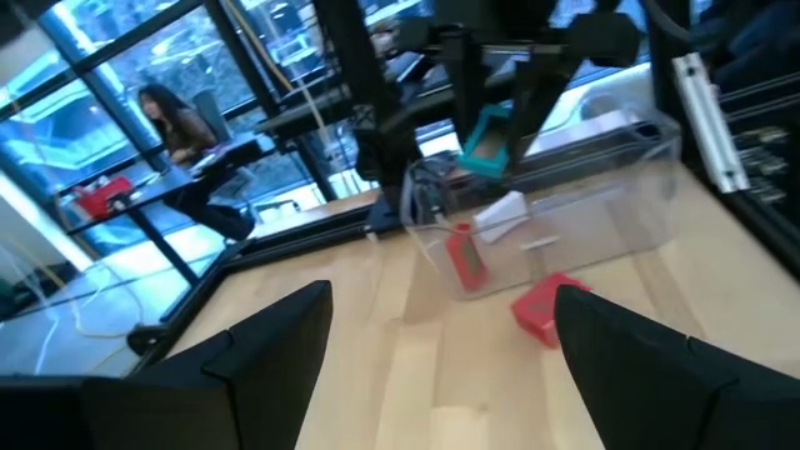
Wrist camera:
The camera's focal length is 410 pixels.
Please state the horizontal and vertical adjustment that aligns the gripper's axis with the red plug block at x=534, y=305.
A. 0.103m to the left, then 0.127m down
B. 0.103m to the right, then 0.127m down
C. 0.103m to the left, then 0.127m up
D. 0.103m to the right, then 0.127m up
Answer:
B. 0.103m to the right, then 0.127m down
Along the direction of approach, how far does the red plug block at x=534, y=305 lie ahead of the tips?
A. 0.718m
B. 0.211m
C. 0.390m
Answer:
B. 0.211m
